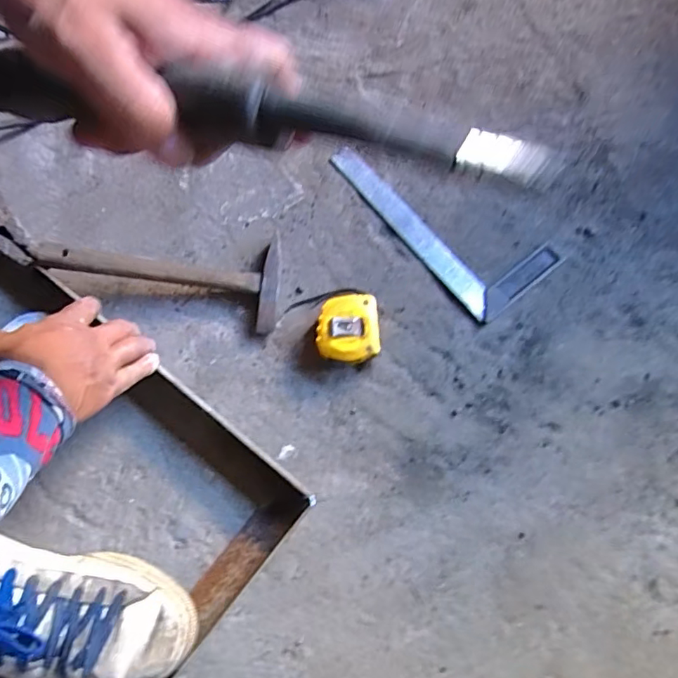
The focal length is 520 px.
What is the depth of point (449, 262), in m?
0.54
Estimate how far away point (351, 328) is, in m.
0.49
